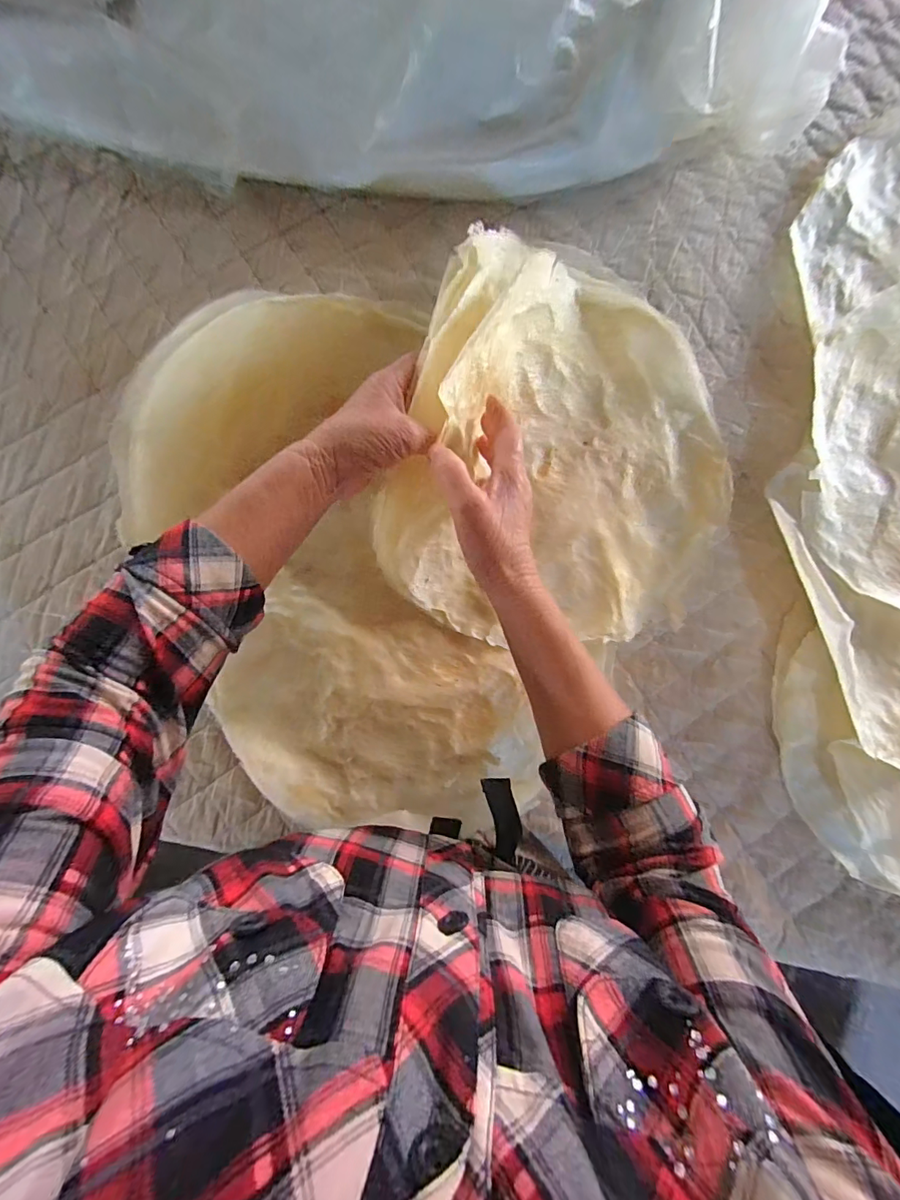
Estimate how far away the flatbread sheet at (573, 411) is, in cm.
40.5
